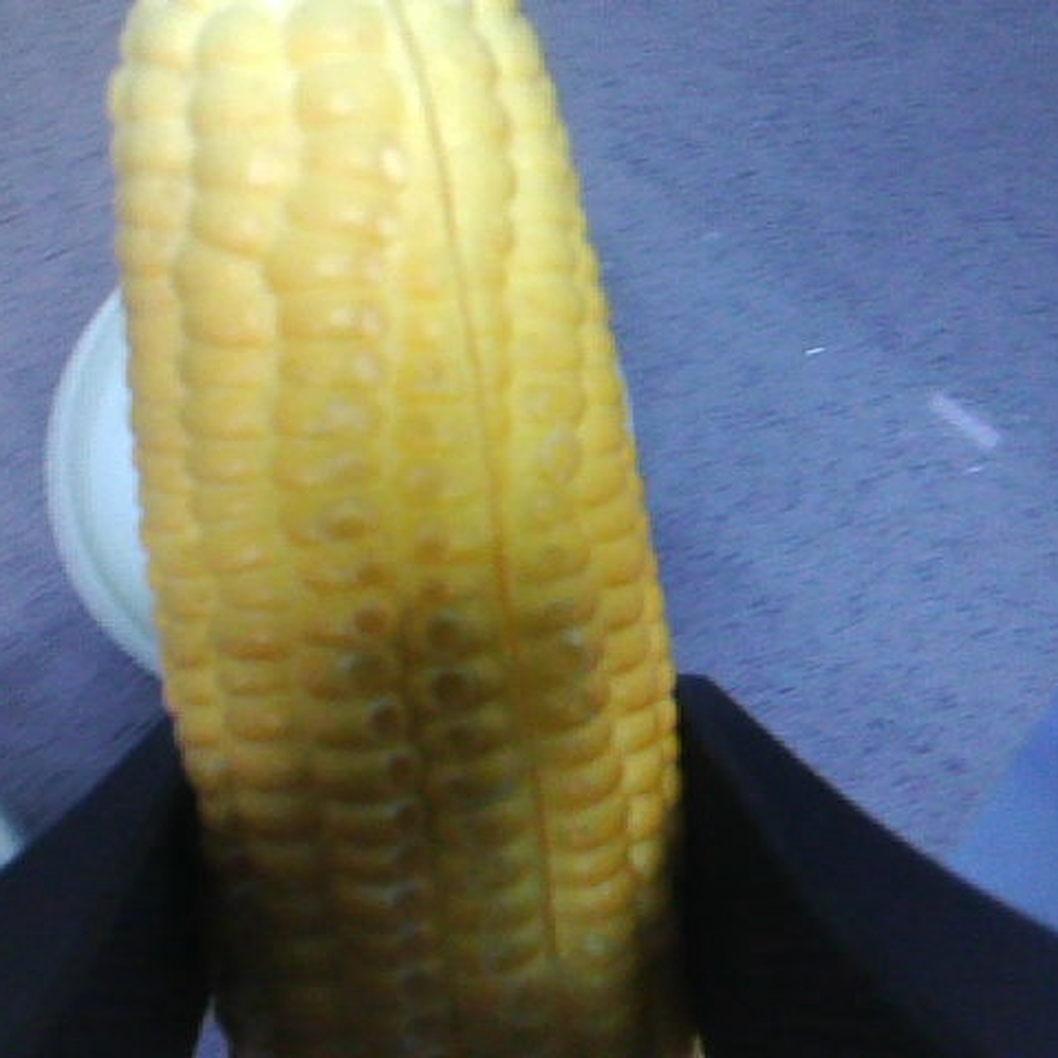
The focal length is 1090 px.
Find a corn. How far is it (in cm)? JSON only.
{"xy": [406, 574], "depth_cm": 8.9}
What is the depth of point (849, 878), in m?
0.080
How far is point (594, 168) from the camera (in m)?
0.441
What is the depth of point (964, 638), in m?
0.385
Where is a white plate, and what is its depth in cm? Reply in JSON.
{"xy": [93, 483], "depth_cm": 37.0}
